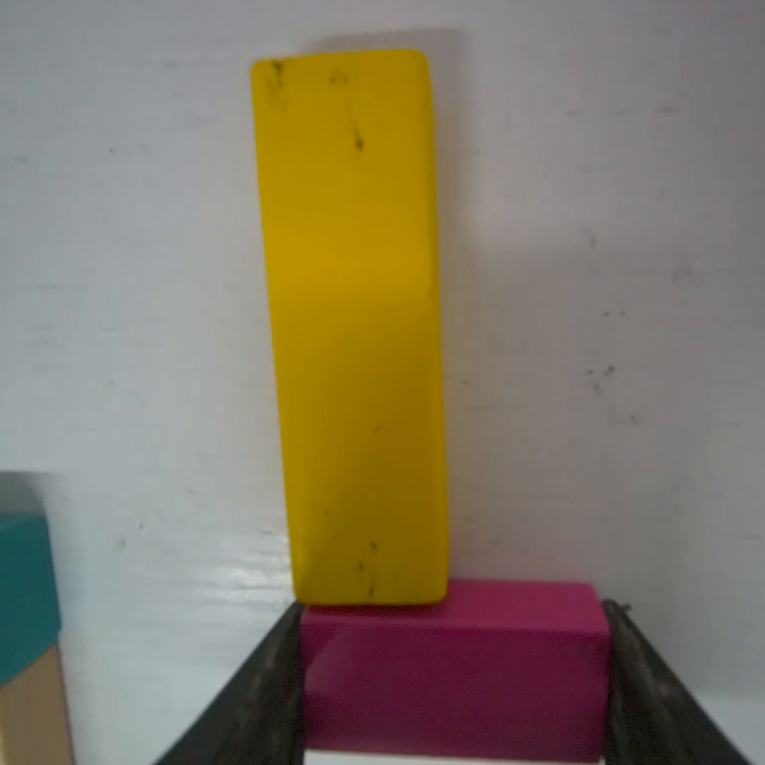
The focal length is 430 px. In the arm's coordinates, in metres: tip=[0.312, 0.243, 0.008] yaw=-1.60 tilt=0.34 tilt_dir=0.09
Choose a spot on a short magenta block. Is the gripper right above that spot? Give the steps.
Short magenta block: at (456, 667)
Going straight down, the gripper lands at: (467, 628)
Offset right in the image ≈ -0.002 m
Offset up in the image ≈ 0.004 m
Image right, in the arm's axes = (cos(yaw), sin(yaw)) = (cos(-1.60), sin(-1.60)) = (-0.029, -1.000)
Image up, in the arm's axes = (-sin(yaw), cos(yaw)) = (1.000, -0.029)
Move = offset right * image right + offset up * image up = -0.002 * (-0.029, -1.000) + 0.004 * (1.000, -0.029) = (0.004, 0.002) m
Target = tip + move = (0.312, 0.243) + (0.004, 0.002) = (0.316, 0.245) m
Length of the move = sqrt(0.004^2 + 0.002^2) = 0.004 m
Lined up (within 0.02 m)? 0.004 < 0.02, so yes
